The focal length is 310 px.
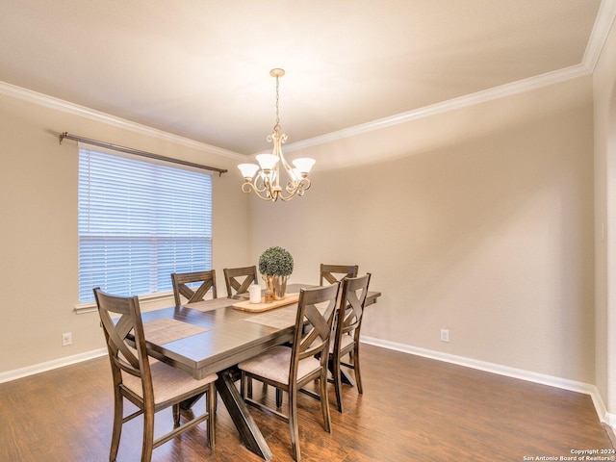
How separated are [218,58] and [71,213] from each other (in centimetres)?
223

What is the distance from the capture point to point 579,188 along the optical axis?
2.53m

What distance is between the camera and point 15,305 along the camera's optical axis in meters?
2.80

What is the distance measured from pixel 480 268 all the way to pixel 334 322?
63.7 inches

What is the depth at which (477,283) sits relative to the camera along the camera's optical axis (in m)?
2.98

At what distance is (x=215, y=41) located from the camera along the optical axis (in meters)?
2.16

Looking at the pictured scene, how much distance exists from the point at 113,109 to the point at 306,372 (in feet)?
10.7

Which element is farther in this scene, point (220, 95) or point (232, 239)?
point (232, 239)

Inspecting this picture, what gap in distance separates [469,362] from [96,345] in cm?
388

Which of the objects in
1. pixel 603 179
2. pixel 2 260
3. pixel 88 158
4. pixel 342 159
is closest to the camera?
pixel 603 179

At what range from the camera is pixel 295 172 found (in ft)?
8.61

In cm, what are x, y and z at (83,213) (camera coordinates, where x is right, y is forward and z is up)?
(-238, 324, 19)

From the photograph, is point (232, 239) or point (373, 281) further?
point (232, 239)

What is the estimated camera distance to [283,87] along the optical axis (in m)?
2.81

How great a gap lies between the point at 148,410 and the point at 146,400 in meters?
0.05

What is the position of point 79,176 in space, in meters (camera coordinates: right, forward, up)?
(-2.40, 3.21, 0.57)

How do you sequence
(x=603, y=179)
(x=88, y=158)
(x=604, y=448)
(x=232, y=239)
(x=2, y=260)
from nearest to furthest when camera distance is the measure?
(x=604, y=448)
(x=603, y=179)
(x=2, y=260)
(x=88, y=158)
(x=232, y=239)

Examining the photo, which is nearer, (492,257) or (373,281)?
(492,257)

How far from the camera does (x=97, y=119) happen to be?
3.34m

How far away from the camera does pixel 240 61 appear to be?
7.84ft

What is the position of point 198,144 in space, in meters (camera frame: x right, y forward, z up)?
(-1.56, 4.36, 1.23)

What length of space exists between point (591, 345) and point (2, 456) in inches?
162

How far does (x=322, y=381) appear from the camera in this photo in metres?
2.00
